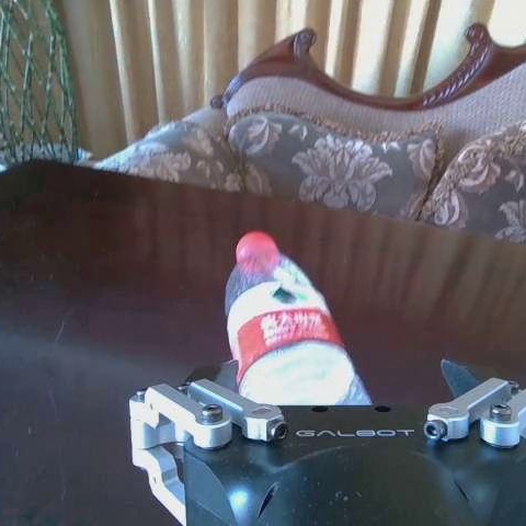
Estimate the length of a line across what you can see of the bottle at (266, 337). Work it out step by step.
True size ~ 6.1 cm
Endpoints: (232, 353), (328, 309)
Size in the image = sqrt((328 - 232)**2 + (353 - 309)**2) = 106 px
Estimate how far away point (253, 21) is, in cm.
196.8
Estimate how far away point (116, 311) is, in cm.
32.4
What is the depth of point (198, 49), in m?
2.10
